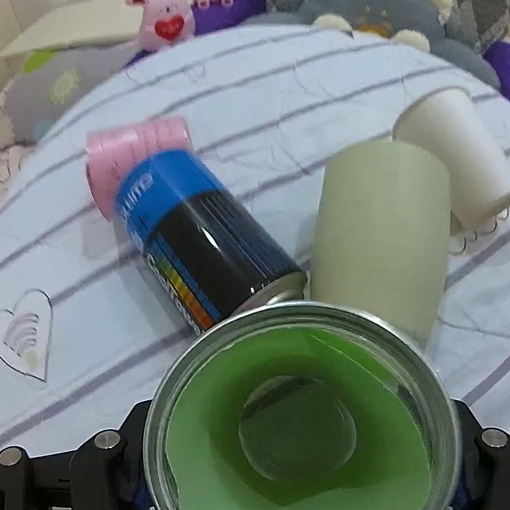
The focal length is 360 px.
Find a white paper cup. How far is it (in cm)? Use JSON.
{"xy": [381, 225], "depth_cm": 16.5}
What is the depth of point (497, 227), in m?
0.243
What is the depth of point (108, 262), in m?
0.221
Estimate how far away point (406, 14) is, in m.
0.617
